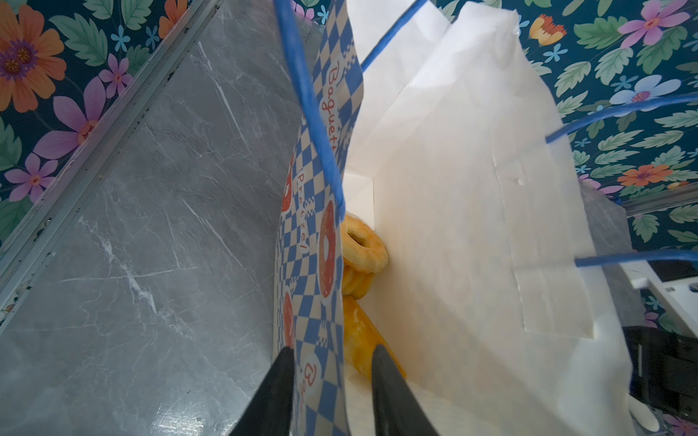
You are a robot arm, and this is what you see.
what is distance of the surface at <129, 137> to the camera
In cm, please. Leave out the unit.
33.5
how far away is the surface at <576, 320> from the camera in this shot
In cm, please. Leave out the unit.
13.8
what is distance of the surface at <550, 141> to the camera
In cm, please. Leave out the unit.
15.8
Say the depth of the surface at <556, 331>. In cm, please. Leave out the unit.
14.7
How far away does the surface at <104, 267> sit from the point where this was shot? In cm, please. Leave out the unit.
28.5
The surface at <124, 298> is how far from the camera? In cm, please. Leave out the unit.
28.4
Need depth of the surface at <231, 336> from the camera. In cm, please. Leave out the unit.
30.6
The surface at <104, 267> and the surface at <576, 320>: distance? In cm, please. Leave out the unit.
43.3
